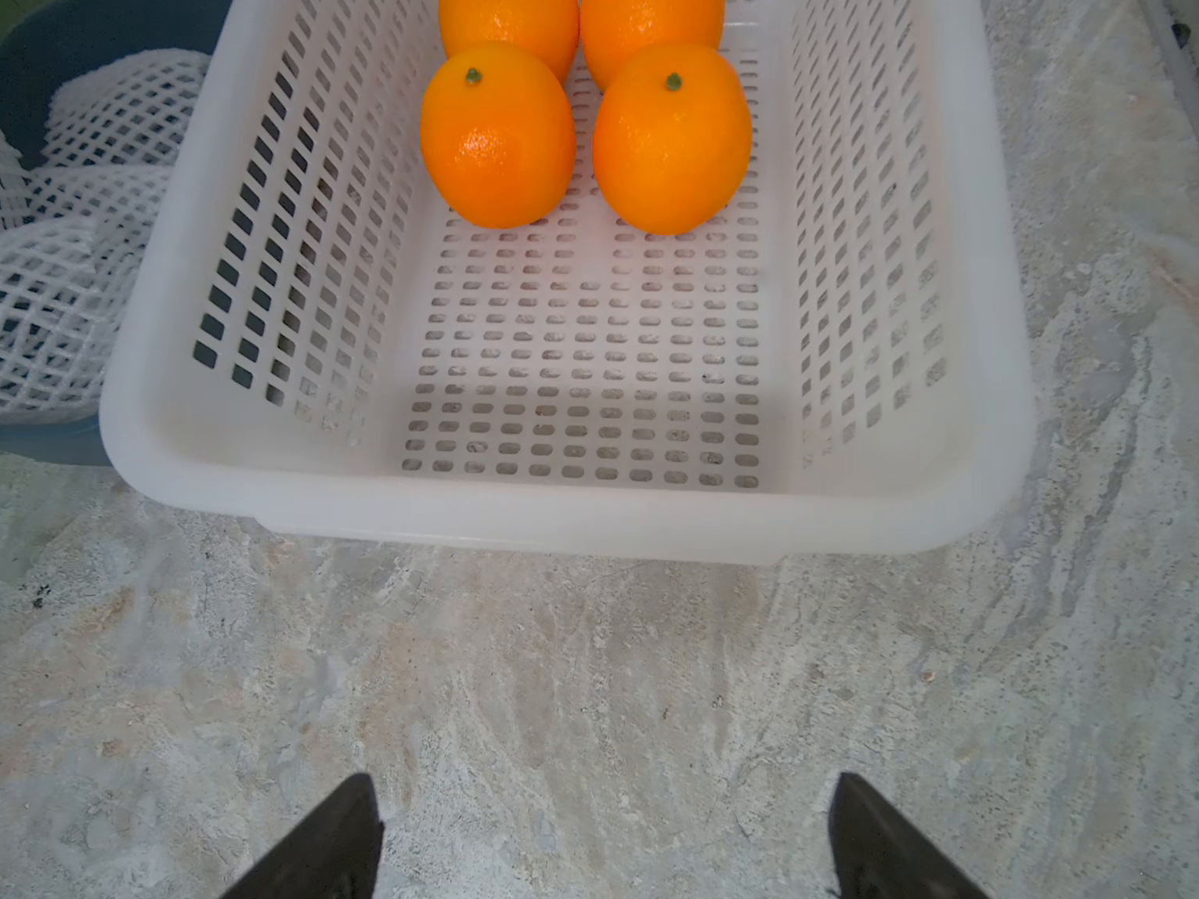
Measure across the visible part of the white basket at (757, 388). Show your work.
True size ~ 26.7 cm
Edges: (139, 280), (1017, 280)
Apparent size = 1017 - 139 = 878 px
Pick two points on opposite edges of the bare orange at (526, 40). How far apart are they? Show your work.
True size ~ 7.1 cm
Edges: (442, 40), (578, 40)
Apparent size = 578 - 442 = 136 px
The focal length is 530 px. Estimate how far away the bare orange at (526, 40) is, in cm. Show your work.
Distance = focal length * true size / apparent size = 530 * 7.1 / 136 = 27.7 cm
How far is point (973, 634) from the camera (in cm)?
22.0
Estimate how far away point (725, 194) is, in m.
0.253
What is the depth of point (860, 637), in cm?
22.4
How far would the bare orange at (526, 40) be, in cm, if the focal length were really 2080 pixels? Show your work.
Distance = focal length * true size / apparent size = 2080 * 7.1 / 136 = 108.6 cm
